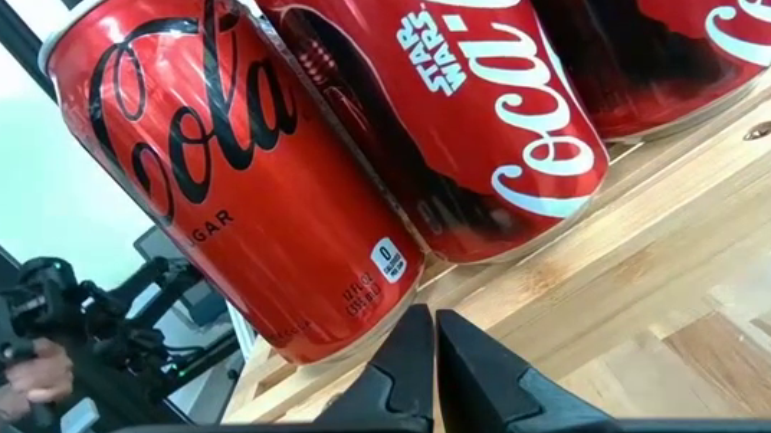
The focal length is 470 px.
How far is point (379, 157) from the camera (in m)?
0.137
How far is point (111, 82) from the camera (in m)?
0.118
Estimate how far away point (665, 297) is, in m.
0.125
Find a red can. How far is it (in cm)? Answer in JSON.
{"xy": [193, 115], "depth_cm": 12.2}
